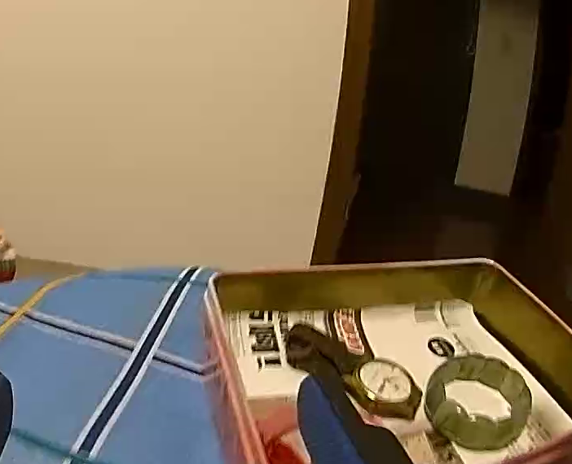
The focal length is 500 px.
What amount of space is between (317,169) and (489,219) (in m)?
2.116

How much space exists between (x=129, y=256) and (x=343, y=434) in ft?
4.402

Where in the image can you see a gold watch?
(383, 383)

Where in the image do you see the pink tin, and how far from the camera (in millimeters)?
(547, 328), 274 millimeters

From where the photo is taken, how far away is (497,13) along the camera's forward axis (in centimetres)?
265.1

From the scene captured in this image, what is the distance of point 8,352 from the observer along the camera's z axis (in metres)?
0.226

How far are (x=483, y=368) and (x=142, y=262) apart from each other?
1210 mm

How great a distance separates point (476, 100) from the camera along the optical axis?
112.18 inches

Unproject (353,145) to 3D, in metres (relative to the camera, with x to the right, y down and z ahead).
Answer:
(0.178, -0.219, 1.275)

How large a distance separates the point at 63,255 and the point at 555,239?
155.1 cm

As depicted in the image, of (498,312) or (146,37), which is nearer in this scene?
(498,312)

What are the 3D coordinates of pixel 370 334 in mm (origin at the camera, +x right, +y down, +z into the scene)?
(53, 61, 302)

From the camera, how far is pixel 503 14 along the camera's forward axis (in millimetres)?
2651

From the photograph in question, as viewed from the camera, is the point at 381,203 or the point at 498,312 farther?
the point at 381,203

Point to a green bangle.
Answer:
(478, 403)

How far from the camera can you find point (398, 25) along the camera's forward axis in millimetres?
2658

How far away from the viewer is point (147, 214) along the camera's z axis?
131.3 cm

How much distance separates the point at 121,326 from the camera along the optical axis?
10.67 inches

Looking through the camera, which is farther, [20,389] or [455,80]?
[455,80]

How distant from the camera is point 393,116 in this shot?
284.3 centimetres
